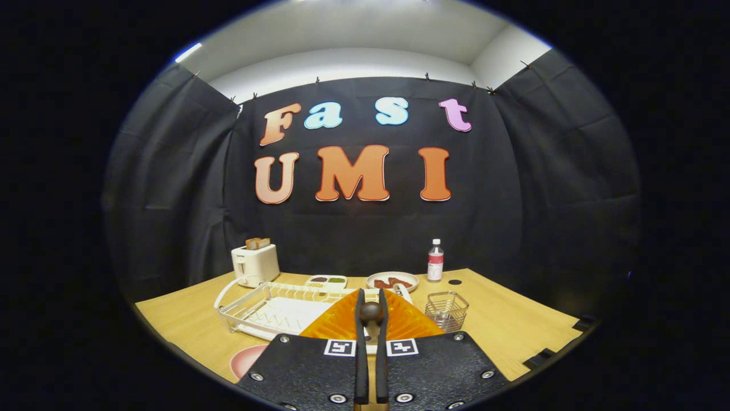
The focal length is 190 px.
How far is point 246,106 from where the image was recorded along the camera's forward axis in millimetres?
892

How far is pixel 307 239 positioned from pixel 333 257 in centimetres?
16.9

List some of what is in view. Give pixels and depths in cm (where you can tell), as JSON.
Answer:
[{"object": "white toaster", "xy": [255, 264], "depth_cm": 54.1}, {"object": "pink plate", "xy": [245, 359]}, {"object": "white wire dish rack", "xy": [262, 308]}, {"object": "dark spoon", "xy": [370, 312], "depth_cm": 9.5}, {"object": "water bottle", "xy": [435, 260]}, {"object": "small compartment tray", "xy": [326, 281], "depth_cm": 69.4}]

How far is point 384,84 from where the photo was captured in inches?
37.04

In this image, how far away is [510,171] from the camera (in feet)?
2.779

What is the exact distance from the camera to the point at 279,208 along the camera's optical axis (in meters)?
0.899

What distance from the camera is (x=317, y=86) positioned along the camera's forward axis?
94.8cm

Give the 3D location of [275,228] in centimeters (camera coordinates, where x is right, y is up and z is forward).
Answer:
(-50.0, -9.5, 89.5)

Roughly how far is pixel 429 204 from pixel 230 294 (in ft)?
3.128

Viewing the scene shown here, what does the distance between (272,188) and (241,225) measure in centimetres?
32.1

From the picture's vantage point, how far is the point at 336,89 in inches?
37.09

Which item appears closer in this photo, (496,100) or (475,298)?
(475,298)

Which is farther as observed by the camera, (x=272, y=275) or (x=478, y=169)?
(x=478, y=169)

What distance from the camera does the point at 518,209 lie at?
2.738 feet

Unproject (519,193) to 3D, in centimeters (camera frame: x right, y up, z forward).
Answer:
(87.6, 12.9, 83.5)

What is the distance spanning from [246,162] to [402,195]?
93.7 cm

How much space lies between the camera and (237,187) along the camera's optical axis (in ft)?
2.906

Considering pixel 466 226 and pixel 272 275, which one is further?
pixel 466 226
